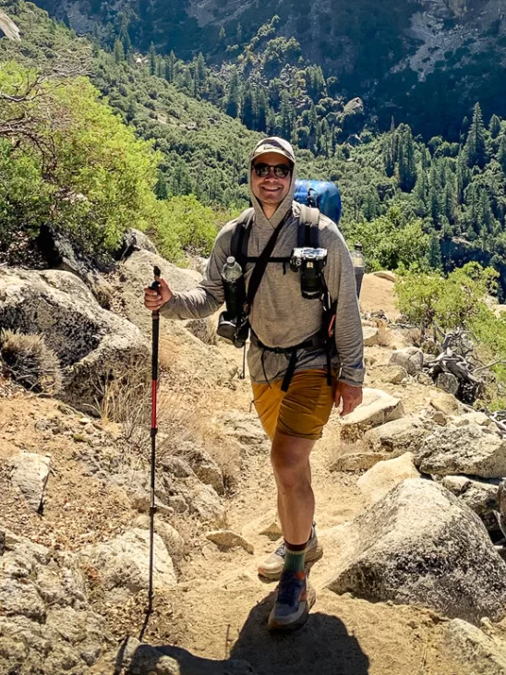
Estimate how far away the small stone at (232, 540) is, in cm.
536.7
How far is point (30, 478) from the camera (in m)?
4.570
